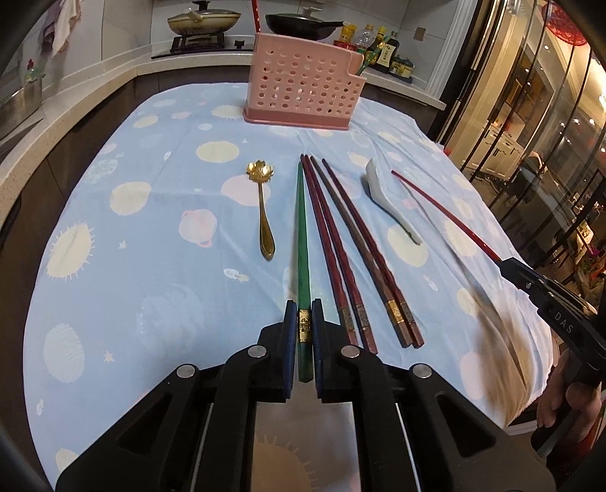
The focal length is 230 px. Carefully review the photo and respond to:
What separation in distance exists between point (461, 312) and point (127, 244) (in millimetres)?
314

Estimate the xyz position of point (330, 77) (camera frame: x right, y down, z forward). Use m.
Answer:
(0.041, -0.255, 0.284)

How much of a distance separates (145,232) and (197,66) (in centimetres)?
69.8

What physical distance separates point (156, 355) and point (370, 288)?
167 mm

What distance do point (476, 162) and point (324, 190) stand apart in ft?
11.125

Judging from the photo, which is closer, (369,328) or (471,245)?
(369,328)

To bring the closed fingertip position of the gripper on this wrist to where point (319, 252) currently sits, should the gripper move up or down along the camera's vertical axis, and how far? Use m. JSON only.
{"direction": "up", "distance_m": 0.029}

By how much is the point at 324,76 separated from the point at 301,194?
0.688 ft

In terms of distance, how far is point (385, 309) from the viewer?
6.81 inches

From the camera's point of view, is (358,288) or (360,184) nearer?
(358,288)

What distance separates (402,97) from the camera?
80.4 centimetres

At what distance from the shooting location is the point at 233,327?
141 millimetres

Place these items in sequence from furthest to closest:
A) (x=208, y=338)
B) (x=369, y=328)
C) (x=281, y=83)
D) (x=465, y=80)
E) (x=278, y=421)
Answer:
(x=465, y=80), (x=281, y=83), (x=369, y=328), (x=208, y=338), (x=278, y=421)

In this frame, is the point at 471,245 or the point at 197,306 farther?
the point at 471,245

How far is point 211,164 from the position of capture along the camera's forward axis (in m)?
0.236

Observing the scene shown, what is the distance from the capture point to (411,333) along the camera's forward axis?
16.0 cm

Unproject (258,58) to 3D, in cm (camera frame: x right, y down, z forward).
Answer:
(-6.2, -26.0, 24.2)

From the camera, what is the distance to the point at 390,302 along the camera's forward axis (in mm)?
173

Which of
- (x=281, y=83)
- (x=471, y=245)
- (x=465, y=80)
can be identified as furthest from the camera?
(x=465, y=80)

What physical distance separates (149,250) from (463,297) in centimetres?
29.9

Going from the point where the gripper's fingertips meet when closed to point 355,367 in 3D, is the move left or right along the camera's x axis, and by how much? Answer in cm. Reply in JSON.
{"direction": "right", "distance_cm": 1.7}

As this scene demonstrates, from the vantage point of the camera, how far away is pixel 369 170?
263mm

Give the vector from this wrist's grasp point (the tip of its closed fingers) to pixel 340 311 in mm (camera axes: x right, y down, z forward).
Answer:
(27, 13, 33)

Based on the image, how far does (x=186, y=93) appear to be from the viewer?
37.3 centimetres

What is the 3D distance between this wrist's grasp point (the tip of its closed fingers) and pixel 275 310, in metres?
0.032

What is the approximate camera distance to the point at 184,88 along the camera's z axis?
38.7cm

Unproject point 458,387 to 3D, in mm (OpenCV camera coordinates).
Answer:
(131, 119, 137)
